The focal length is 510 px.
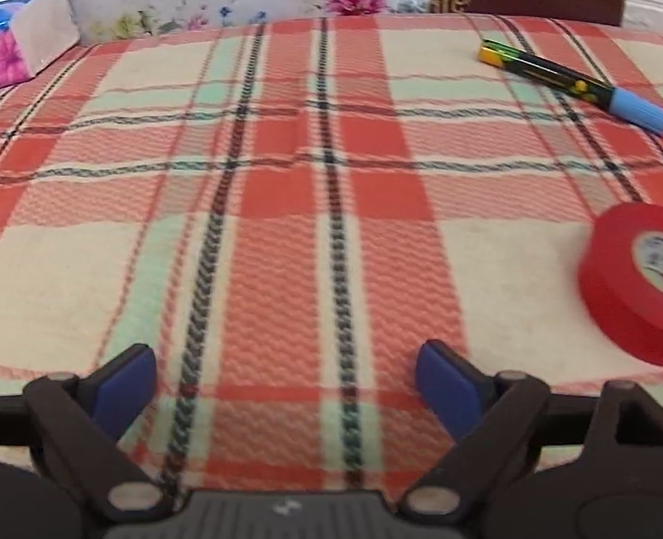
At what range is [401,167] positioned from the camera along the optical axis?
237 millimetres

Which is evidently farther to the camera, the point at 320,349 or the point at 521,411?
the point at 320,349

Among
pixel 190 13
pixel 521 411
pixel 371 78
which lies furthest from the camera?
pixel 190 13

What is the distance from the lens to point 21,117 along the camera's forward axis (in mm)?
283

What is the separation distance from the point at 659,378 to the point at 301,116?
0.212 meters

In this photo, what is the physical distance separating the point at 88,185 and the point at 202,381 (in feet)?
0.447

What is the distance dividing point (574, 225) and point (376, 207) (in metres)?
0.091

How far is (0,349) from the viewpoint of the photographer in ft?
0.526

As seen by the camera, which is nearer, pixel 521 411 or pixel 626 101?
pixel 521 411

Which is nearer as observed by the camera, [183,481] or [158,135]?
[183,481]

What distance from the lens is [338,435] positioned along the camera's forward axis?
14.3 cm

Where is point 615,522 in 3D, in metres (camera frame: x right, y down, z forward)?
(0.039, 0.034, 0.054)

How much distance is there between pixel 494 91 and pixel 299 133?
13.3 centimetres

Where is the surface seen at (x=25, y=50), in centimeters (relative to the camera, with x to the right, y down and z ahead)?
(-24.0, -17.1, 31.8)

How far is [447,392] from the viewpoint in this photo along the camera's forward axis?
12.5 centimetres

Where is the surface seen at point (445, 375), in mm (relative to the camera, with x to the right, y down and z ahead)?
(30, 28, 128)

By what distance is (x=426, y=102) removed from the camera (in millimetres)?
279

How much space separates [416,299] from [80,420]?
0.128 metres

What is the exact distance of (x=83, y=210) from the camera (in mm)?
217

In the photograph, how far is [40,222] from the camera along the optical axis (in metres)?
0.211

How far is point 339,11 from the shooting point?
402 mm

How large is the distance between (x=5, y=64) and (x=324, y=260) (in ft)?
1.061

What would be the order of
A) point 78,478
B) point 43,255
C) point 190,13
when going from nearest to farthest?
point 78,478
point 43,255
point 190,13
